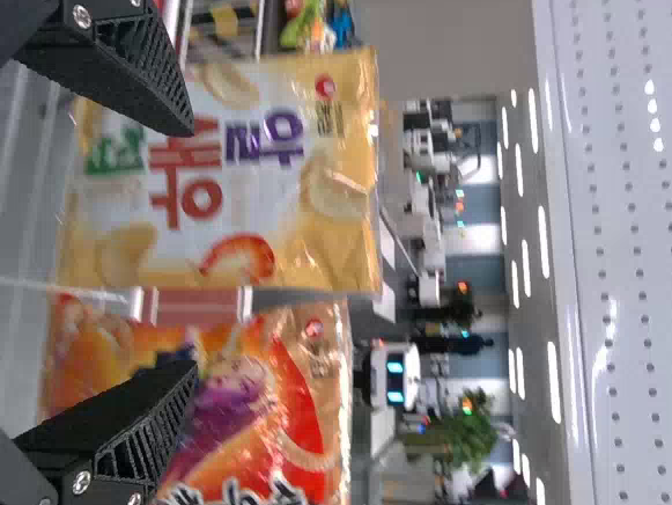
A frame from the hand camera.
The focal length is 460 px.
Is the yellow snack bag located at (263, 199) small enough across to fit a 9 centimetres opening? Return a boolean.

False

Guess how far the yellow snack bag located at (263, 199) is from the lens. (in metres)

0.299 metres.

